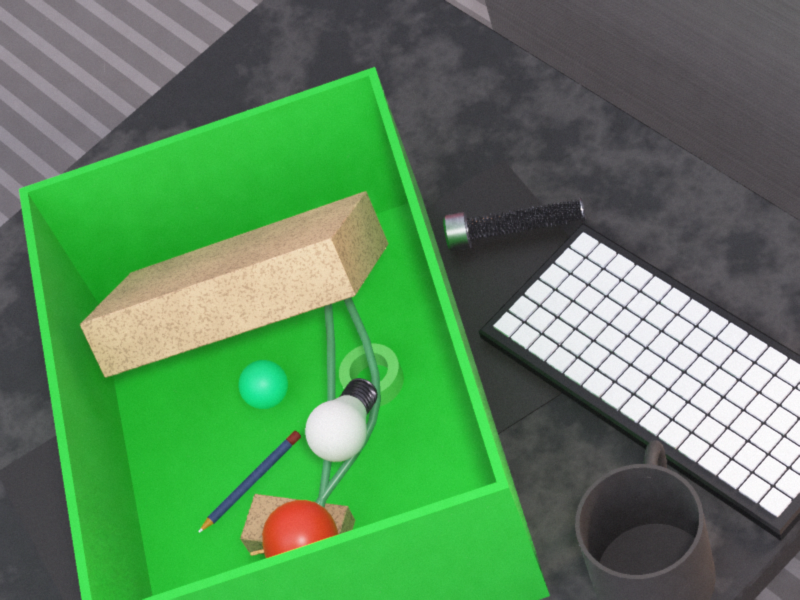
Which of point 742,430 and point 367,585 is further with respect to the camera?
point 742,430

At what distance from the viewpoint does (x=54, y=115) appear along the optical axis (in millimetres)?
2647

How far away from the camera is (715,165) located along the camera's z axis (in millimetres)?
1953

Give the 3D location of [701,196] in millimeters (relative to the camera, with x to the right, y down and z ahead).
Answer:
(249, -85, 1586)

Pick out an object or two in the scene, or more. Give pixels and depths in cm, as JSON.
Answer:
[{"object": "box", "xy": [237, 285], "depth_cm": 142.4}, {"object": "pen", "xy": [251, 479], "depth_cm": 151.9}]

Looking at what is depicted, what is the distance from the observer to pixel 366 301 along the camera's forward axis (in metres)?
1.600

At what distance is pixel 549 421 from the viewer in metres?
1.499

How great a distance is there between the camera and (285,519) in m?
1.398

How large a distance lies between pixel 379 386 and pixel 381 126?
0.736 feet

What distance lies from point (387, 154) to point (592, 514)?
14.98 inches

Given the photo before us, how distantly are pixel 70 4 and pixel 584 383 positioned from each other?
4.905 ft

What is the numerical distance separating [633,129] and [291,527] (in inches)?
19.11

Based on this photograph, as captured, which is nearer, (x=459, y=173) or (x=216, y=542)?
(x=216, y=542)

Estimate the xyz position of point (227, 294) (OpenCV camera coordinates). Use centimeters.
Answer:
(-12.8, -0.4, 142.9)

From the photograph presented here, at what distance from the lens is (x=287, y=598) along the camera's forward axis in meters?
1.327

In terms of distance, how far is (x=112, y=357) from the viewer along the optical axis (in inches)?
57.78

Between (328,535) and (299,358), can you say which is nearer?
(328,535)

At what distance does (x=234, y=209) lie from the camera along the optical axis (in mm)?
1601
